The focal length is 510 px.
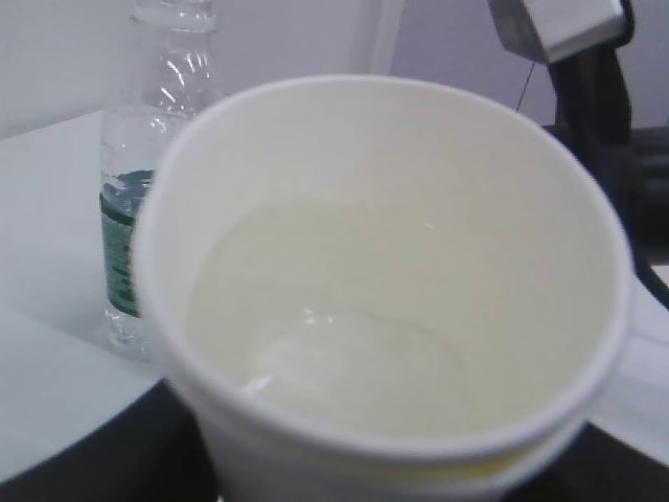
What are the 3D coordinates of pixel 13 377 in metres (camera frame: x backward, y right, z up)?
(-0.217, -0.135, -0.060)

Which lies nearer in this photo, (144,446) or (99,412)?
(144,446)

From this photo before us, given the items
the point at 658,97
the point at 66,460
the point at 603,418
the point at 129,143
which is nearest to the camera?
the point at 66,460

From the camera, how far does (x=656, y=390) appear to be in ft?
1.01

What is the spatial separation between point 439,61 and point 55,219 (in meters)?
0.96

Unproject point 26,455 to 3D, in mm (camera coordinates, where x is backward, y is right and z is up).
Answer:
(-191, -113, -82)

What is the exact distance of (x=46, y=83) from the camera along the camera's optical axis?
1.378ft

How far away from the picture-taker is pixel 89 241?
1.014ft

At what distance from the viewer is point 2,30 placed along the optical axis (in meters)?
0.37

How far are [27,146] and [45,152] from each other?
0.01 m

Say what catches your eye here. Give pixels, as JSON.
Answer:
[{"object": "cup", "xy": [355, 282]}]

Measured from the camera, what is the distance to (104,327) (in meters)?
0.25

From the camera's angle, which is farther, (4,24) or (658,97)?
(658,97)

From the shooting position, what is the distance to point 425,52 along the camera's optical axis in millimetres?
1120

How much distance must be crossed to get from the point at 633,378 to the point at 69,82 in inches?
18.82

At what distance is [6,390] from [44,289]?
0.07 m

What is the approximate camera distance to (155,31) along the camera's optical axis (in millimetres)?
185

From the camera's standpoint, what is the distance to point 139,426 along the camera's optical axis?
0.07 meters
